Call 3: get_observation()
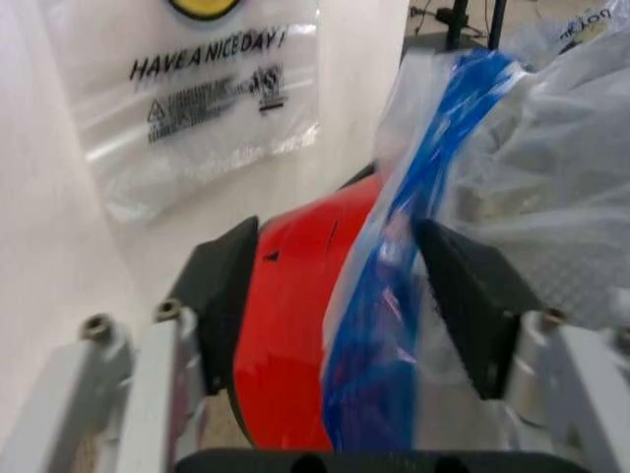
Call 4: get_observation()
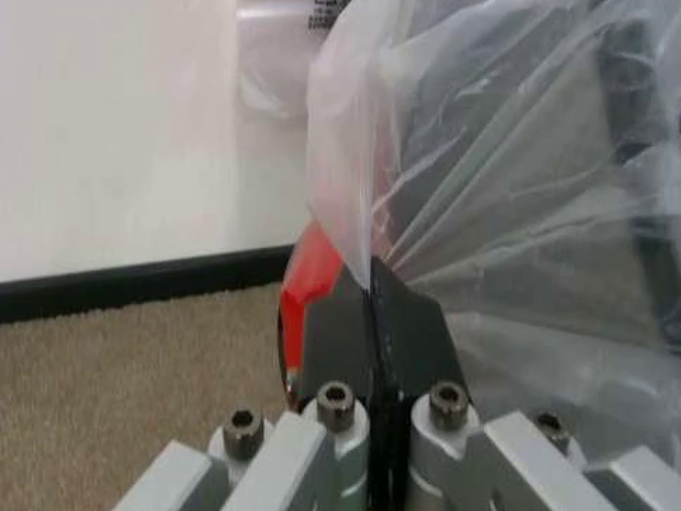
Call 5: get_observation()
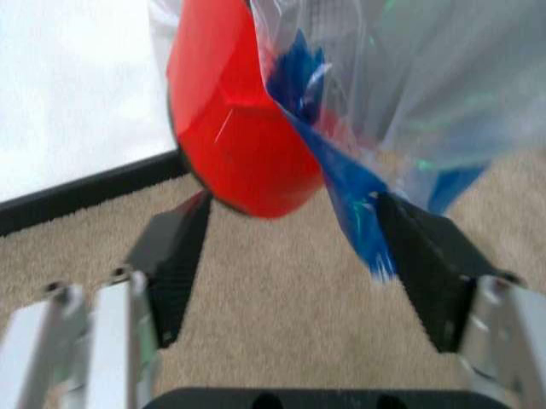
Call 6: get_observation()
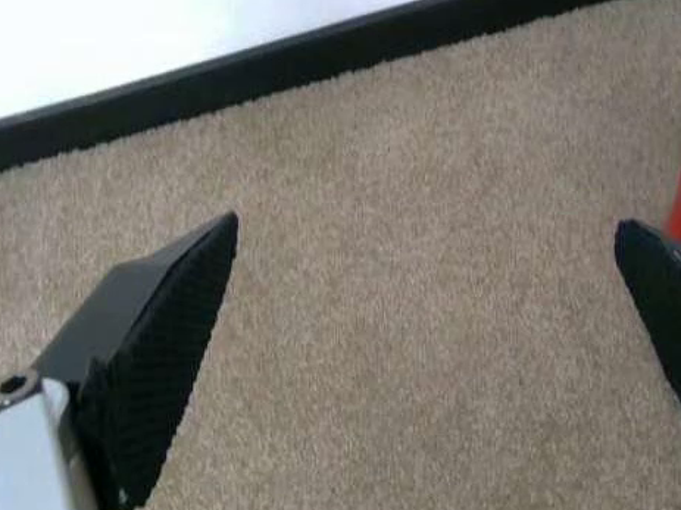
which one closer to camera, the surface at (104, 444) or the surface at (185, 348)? The surface at (104, 444)
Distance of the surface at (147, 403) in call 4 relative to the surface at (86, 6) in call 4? Roughly 312 mm
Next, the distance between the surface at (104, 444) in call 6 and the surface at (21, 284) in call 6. Roughly 524 mm
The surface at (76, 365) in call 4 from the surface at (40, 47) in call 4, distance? Roughly 273 mm
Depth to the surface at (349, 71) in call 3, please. Roughly 622 mm
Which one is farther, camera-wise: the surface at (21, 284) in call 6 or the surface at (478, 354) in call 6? The surface at (21, 284) in call 6
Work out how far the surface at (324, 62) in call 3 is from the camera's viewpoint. Roughly 559 mm
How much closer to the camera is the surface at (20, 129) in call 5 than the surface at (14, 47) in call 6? 111 mm
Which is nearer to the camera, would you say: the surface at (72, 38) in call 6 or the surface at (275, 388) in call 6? The surface at (275, 388) in call 6
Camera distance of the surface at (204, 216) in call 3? Roughly 467 mm
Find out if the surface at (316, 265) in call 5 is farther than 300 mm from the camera Yep
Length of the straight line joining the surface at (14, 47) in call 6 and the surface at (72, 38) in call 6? Roughly 56 mm
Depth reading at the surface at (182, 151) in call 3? Roughly 375 mm
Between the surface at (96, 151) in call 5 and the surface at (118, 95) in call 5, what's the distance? Roughly 87 mm
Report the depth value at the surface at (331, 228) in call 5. Roughly 557 mm
